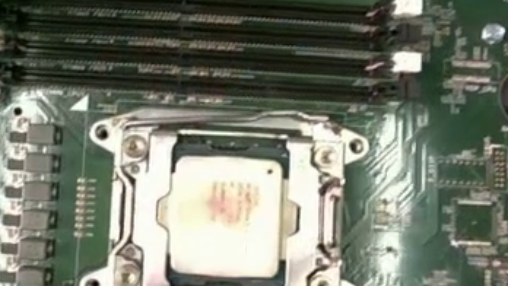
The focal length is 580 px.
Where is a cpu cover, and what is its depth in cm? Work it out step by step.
Location: (124, 212)
Opposite edges: (111, 214), (342, 220)
Apparent span = sqrt((342 - 111)^2 + (220 - 214)^2) = 231 px
True span: about 8.3 cm
Distance from the camera = focal length * true span / apparent span = 580 * 8.3 / 231 = 20.8 cm
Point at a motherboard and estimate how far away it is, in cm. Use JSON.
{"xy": [469, 212], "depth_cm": 21.4}
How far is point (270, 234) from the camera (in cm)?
20.4
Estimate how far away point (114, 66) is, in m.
0.22
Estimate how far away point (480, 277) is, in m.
0.21
